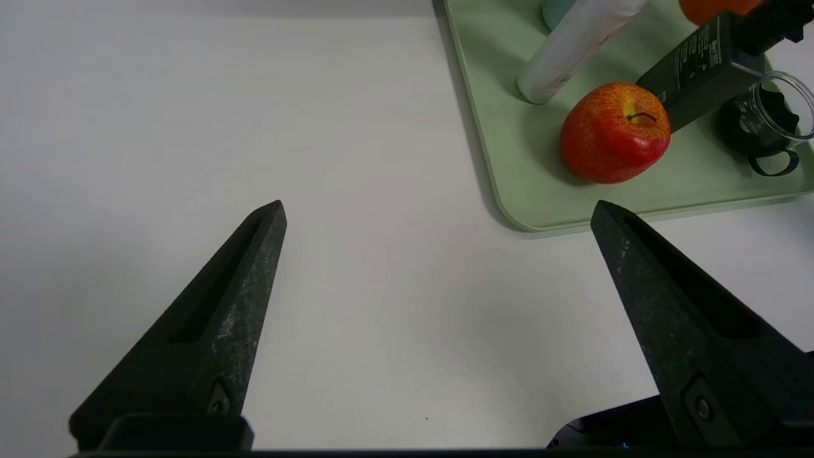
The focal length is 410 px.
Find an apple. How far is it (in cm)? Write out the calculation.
Position in the image: (615, 132)
Edge pixels: (584, 97), (643, 171)
Apparent size = √((643 − 584)² + (171 − 97)²) = 95 px
True size ≈ 7.4 cm
Depth = focal length × true size ÷ apparent size = 410 × 7.4 ÷ 95 = 31.9 cm
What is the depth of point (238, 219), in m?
0.293
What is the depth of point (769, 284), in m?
0.380
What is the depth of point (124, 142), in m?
0.292
